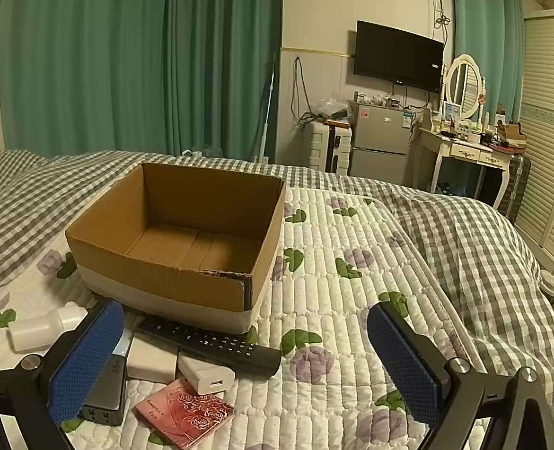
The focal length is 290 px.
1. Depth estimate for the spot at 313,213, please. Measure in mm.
524 mm
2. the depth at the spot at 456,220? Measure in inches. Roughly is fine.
15 in
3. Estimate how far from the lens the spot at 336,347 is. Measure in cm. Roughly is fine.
29 cm
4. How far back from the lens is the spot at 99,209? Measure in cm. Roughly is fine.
31 cm
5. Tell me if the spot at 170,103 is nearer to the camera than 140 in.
yes
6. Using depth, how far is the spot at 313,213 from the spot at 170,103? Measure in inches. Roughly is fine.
82 in
